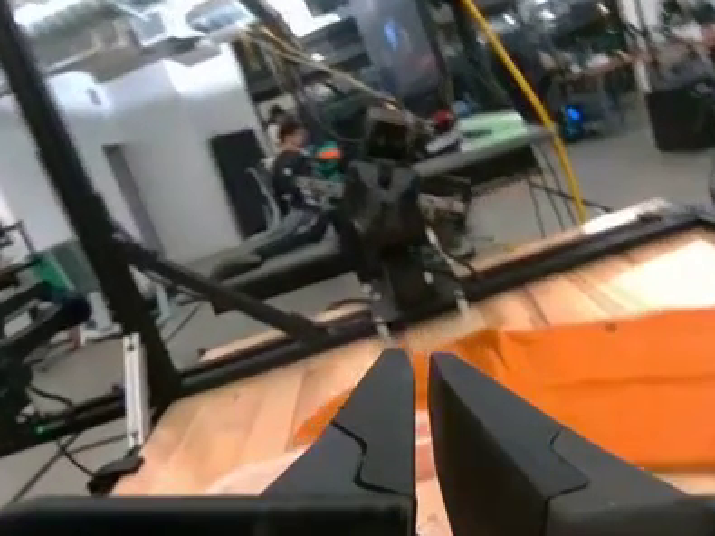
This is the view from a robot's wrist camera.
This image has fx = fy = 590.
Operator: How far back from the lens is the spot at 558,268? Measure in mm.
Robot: 757 mm
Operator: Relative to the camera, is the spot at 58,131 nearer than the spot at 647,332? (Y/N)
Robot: N
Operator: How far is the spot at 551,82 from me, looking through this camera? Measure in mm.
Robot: 4612 mm
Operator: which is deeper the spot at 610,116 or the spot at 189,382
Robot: the spot at 610,116
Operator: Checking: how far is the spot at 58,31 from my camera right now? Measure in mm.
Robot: 4459 mm
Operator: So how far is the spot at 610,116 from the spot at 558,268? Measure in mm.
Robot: 4548 mm
